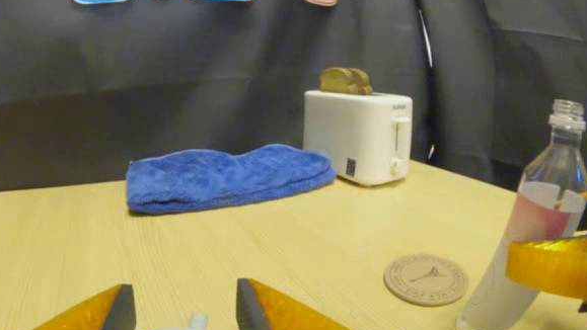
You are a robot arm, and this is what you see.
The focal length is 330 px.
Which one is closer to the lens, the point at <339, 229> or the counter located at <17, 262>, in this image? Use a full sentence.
Of the counter located at <17, 262> and the point at <339, 229>, the one nearer the lens is the counter located at <17, 262>.
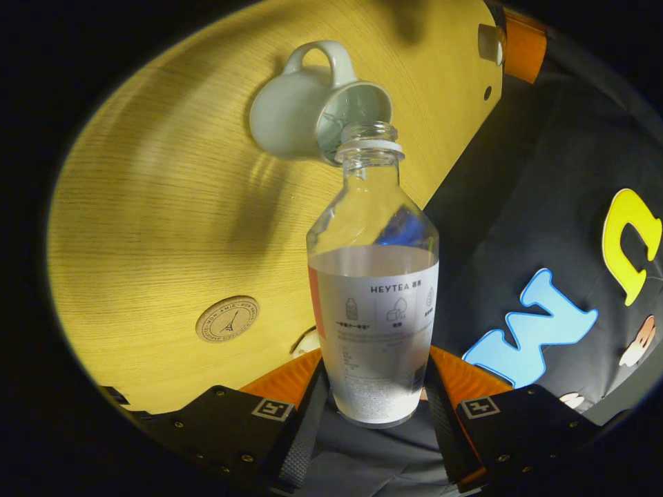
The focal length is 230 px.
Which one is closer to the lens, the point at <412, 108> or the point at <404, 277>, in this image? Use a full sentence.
Of the point at <404, 277> and the point at <412, 108>, the one nearer the lens is the point at <404, 277>.
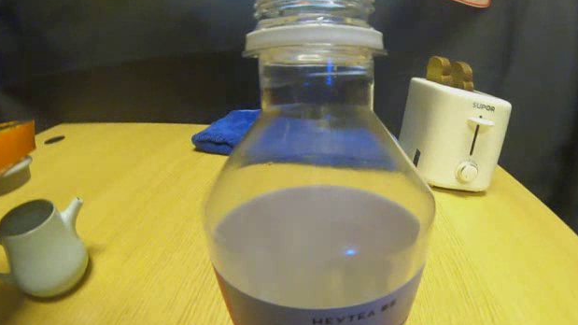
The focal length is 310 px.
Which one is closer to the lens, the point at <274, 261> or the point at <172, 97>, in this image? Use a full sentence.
Of the point at <172, 97> and the point at <274, 261>, the one nearer the lens is the point at <274, 261>.
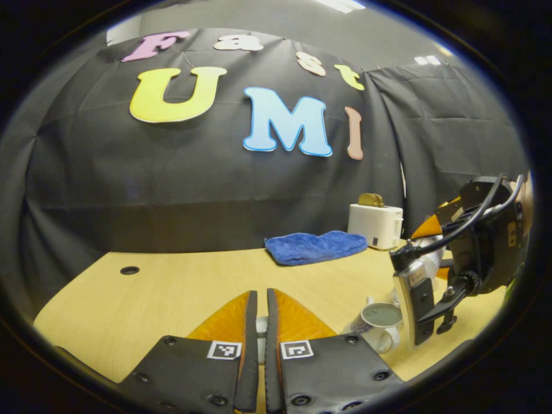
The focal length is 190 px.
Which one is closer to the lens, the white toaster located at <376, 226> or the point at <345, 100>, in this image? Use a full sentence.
Of the point at <345, 100> and the white toaster located at <376, 226>, the one nearer the lens is the white toaster located at <376, 226>.
